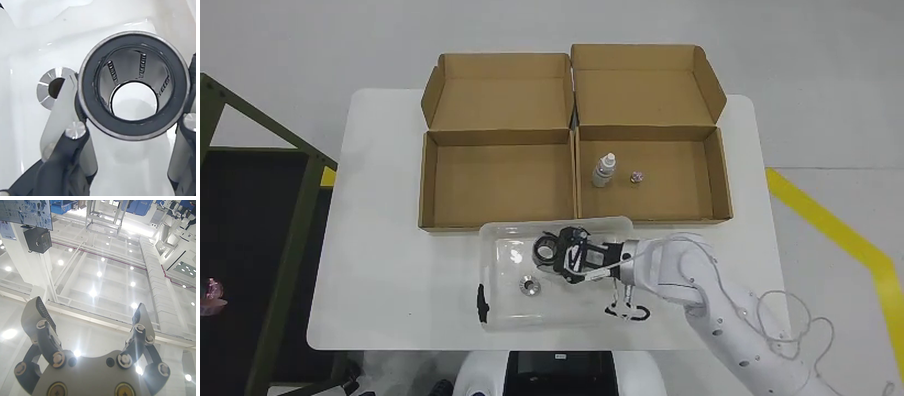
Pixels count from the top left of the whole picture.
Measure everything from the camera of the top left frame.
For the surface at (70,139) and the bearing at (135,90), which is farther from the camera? The bearing at (135,90)
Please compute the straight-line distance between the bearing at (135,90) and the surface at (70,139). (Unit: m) About 0.150 m
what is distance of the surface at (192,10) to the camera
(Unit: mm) About 136 mm
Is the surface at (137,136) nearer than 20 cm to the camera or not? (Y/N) Y
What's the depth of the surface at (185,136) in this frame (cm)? About 8.3 cm
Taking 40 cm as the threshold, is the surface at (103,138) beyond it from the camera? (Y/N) N
